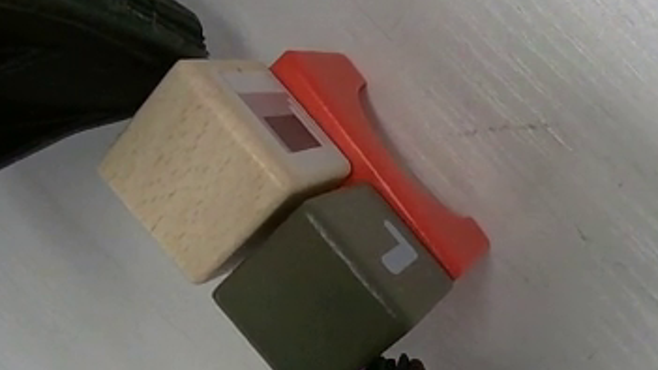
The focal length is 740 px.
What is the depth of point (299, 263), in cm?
13.0
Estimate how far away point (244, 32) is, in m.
0.18
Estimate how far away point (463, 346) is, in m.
0.19
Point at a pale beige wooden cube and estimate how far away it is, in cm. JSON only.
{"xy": [222, 153], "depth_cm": 12.7}
